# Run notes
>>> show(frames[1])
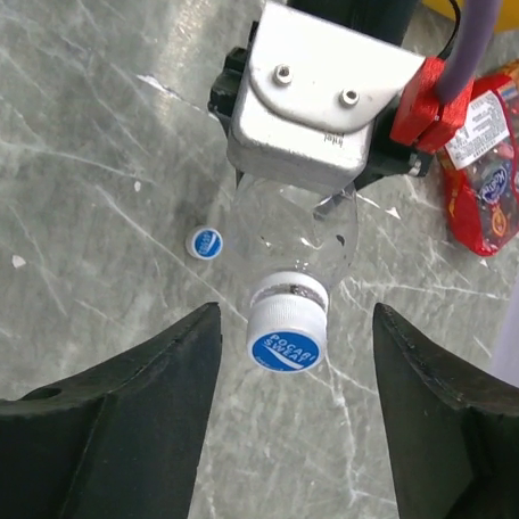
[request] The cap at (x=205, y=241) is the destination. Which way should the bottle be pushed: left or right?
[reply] left
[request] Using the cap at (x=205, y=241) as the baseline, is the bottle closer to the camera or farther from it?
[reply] closer
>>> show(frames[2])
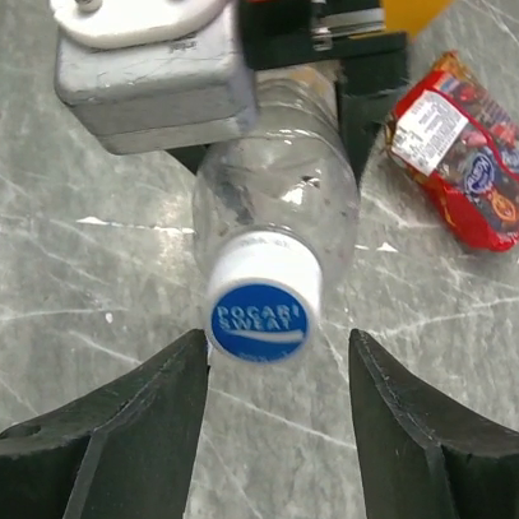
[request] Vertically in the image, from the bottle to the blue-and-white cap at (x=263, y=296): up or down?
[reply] down
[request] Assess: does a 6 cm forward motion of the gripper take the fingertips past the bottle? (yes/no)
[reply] yes
